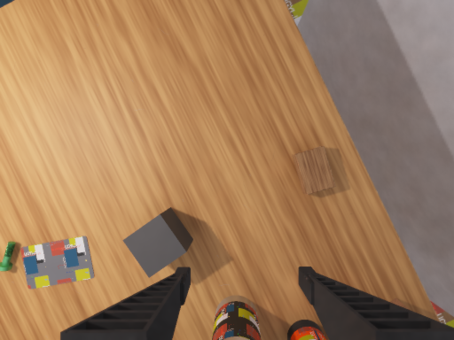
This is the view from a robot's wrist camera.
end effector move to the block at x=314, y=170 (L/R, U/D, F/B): 8.9 centimeters to the right, 6.4 centimeters up, 14.5 centimeters forward
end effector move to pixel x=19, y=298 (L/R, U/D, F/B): 27.2 centimeters to the left, 9.9 centimeters down, 17.6 centimeters forward
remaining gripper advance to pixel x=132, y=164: 17.0 centimeters
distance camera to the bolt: 33.4 centimeters
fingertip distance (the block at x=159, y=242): 14.6 centimeters
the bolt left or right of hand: Left
